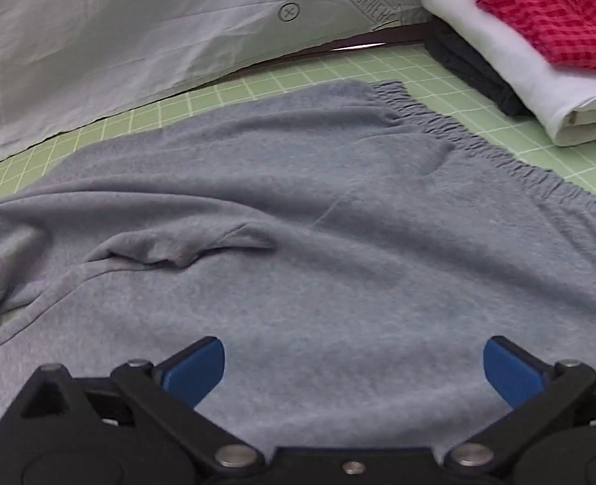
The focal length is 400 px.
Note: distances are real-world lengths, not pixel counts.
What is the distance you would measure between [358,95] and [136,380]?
376 mm

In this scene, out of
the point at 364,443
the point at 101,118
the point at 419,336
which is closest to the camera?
the point at 364,443

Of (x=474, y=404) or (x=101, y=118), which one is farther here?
(x=101, y=118)

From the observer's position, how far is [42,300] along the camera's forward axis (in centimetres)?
24.3

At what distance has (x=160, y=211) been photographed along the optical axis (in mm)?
274

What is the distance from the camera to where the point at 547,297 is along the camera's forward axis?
0.207 meters

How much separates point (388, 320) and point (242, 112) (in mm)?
285

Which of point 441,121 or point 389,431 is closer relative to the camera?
point 389,431

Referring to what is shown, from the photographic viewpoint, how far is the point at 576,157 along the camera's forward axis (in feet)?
1.056

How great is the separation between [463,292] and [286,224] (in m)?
0.122

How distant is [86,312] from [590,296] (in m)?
0.320

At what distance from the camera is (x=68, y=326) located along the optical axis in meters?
0.232

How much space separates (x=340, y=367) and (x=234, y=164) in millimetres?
196

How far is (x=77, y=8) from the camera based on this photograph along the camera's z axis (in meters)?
0.399

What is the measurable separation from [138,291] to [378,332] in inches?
5.91

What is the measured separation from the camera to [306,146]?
0.327 m

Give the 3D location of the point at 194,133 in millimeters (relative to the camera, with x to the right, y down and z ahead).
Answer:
(-105, -107, 387)

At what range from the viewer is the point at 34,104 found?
46.0 cm

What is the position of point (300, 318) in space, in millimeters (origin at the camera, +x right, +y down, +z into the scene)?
(1, 42, 224)

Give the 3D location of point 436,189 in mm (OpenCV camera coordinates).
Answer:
(101, -39, 284)

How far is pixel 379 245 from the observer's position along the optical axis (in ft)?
0.846

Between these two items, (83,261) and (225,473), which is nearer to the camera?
(225,473)

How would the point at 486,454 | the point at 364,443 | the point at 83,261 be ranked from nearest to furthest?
1. the point at 486,454
2. the point at 364,443
3. the point at 83,261
